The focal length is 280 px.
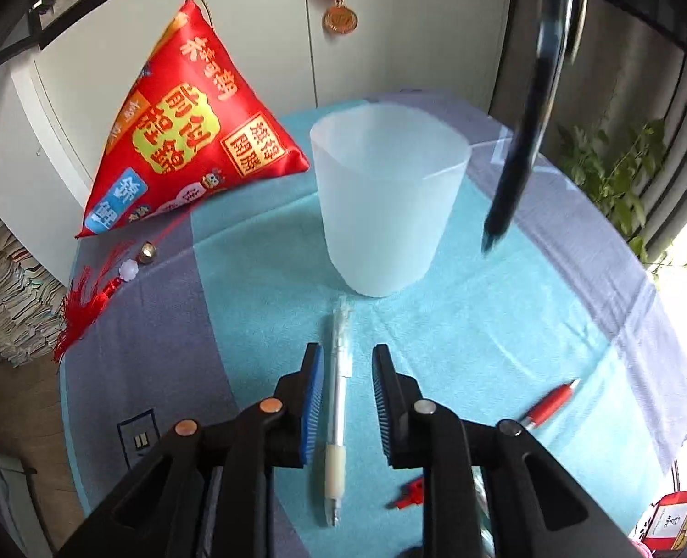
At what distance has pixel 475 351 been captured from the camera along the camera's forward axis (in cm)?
15.7

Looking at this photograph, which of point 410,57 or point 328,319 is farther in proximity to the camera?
point 410,57

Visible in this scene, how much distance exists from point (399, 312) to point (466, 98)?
2.495 ft

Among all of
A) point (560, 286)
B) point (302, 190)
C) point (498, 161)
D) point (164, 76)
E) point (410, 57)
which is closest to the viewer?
point (164, 76)

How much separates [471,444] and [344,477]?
0.298ft

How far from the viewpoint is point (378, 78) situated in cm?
51.0

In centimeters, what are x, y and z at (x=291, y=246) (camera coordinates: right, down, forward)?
(-3.8, -2.4, 20.5)

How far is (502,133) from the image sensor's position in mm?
292

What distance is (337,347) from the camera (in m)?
0.161

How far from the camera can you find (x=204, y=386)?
0.496ft

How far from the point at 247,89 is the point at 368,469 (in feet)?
0.921

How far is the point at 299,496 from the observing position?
0.383 ft

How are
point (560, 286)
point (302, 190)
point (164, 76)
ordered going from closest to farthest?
1. point (164, 76)
2. point (560, 286)
3. point (302, 190)

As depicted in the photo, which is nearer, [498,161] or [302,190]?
[302,190]

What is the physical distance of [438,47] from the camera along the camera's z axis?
469mm

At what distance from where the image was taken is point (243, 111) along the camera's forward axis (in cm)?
18.3

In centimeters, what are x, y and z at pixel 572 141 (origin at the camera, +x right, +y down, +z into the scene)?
(45.8, -28.0, 37.5)

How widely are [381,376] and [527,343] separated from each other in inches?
4.91

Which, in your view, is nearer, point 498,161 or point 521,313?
point 521,313

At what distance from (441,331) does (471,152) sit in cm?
21.5

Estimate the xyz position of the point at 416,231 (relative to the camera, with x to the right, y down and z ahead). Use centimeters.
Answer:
(3.4, -2.3, 13.0)

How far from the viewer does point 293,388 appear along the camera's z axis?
8.6 centimetres

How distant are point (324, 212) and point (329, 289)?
53 mm
